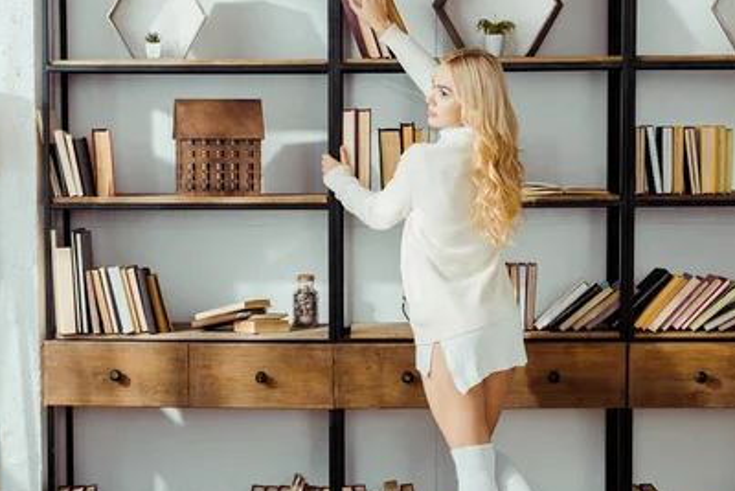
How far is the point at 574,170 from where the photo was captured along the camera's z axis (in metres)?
5.28

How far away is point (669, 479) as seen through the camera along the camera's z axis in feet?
17.5

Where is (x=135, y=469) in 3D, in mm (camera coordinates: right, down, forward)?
(-836, 806, 5328)

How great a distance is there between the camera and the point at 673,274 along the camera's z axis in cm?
506

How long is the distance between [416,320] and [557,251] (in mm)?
903

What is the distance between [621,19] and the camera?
4929 millimetres

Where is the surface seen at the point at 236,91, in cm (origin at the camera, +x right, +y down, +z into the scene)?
(-46, -54, 526)

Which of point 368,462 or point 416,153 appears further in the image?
point 368,462

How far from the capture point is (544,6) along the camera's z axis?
5.14m

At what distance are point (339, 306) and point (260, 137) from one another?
623mm

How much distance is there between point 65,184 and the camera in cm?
496

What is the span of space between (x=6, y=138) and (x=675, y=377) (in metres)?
2.35

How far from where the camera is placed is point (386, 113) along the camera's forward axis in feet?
17.3

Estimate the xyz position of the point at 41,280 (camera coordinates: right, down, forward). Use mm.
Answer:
(-1091, 116, 4964)

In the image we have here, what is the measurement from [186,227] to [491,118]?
1320mm

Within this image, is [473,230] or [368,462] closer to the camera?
[473,230]

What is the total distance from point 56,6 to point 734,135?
7.89 ft

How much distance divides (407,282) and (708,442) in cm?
144

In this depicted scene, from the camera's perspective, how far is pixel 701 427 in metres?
5.33

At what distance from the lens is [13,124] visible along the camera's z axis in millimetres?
4940
